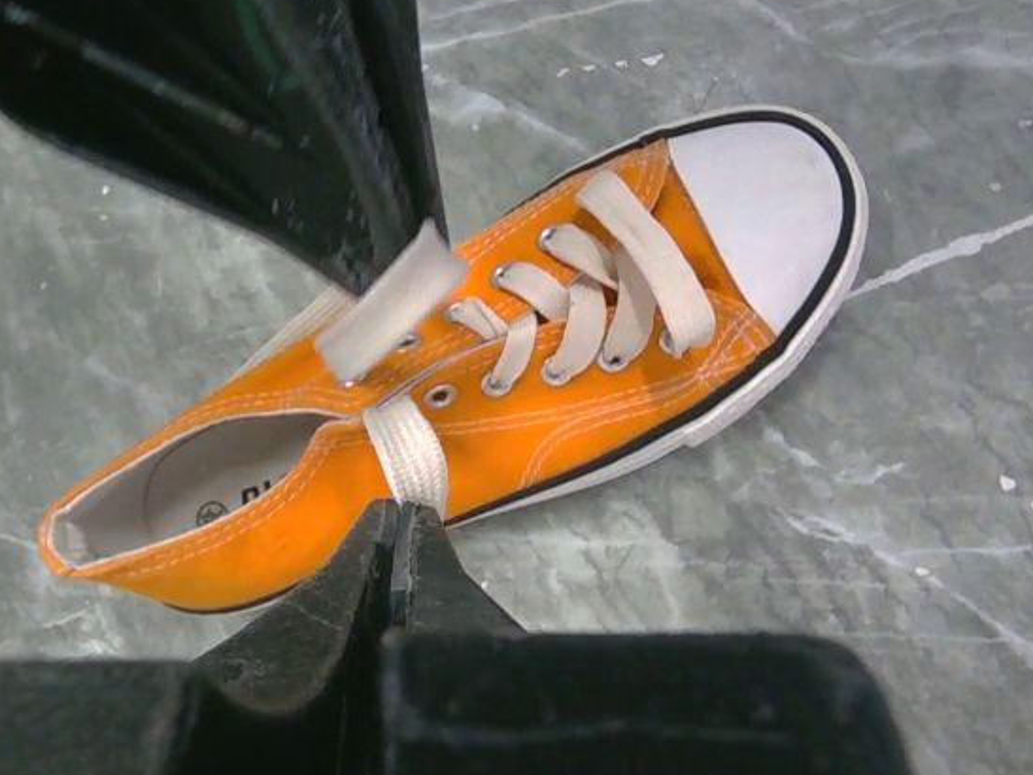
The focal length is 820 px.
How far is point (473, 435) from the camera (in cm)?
23.5
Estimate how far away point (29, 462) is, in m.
0.311
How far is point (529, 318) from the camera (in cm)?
22.2
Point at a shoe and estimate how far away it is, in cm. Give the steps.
Location: (646, 297)
Endpoints: (48, 562), (865, 204)
Size in the image = √((865 - 48)² + (562 - 204)²) = 892 px
Actual size ≈ 24.0 cm
Distance = focal length · actual size / size in the image = 820 · 24.0 / 892 = 22.1 cm
